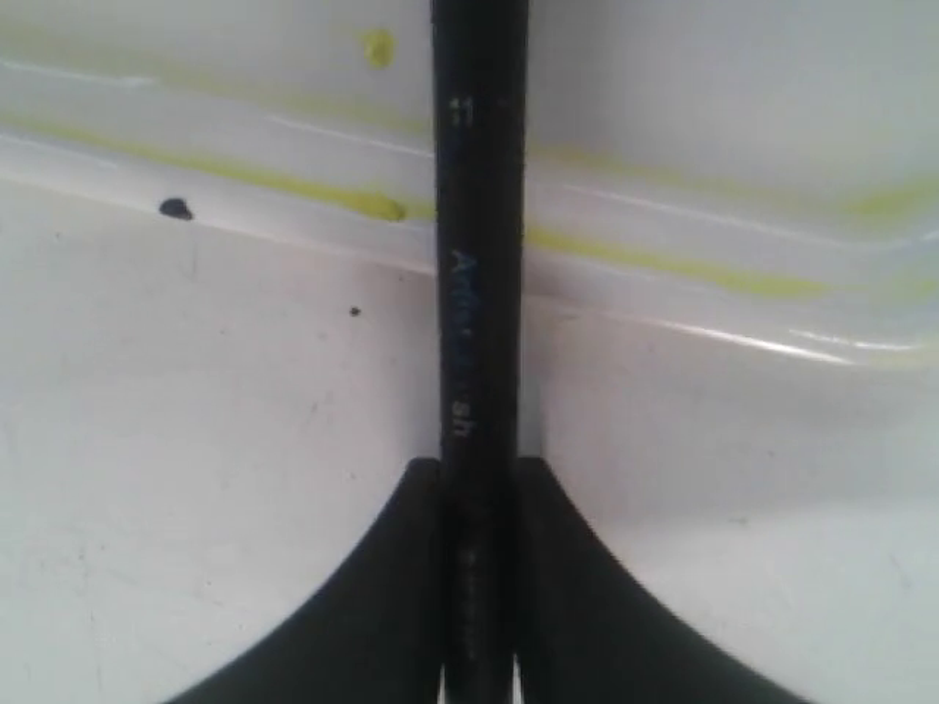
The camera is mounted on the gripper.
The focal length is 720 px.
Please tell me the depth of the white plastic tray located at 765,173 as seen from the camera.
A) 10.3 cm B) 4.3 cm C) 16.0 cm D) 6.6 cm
A
